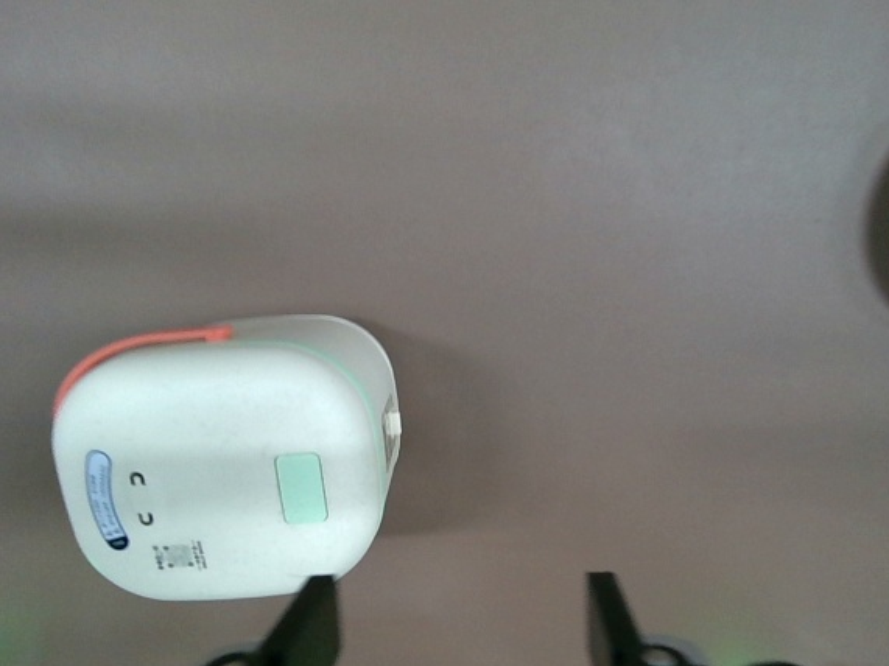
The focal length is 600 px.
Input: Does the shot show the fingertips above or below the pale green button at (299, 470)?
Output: below
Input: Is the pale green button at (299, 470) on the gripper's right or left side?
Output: left
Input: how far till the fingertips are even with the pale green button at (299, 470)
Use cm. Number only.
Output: 19.1
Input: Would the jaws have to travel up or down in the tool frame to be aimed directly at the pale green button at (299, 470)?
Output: down
